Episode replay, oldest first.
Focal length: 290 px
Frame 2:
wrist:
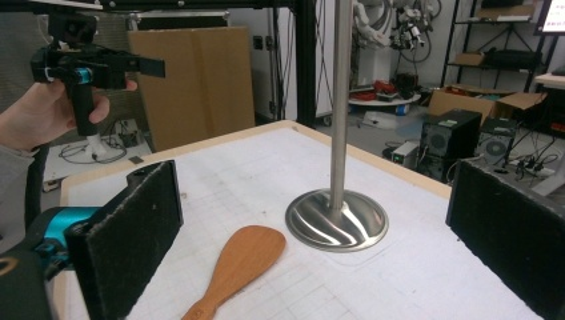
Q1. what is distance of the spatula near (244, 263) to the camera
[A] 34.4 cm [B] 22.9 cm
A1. [A] 34.4 cm

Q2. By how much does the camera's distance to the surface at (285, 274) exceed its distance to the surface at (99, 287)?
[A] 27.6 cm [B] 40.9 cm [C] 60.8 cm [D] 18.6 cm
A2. [A] 27.6 cm

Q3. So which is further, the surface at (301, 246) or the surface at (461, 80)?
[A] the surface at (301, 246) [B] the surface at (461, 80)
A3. [B] the surface at (461, 80)

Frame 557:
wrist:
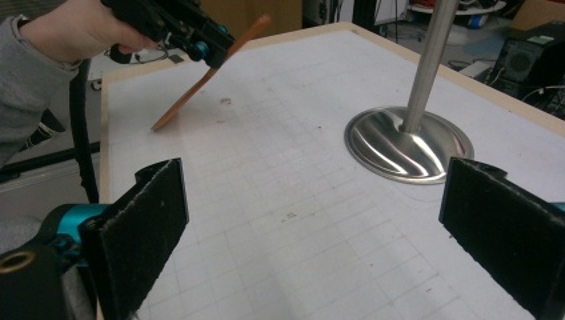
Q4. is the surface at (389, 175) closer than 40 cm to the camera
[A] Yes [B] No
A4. [A] Yes

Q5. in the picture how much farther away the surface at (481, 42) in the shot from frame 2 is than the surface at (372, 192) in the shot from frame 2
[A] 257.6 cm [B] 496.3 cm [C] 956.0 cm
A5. [A] 257.6 cm

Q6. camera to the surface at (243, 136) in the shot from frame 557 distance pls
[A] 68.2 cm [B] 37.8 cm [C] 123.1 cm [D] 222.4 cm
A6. [B] 37.8 cm

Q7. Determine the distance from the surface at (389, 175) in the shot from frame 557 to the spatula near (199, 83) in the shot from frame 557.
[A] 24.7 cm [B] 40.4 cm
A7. [A] 24.7 cm

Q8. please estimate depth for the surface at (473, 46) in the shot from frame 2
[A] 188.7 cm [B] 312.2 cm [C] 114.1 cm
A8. [B] 312.2 cm

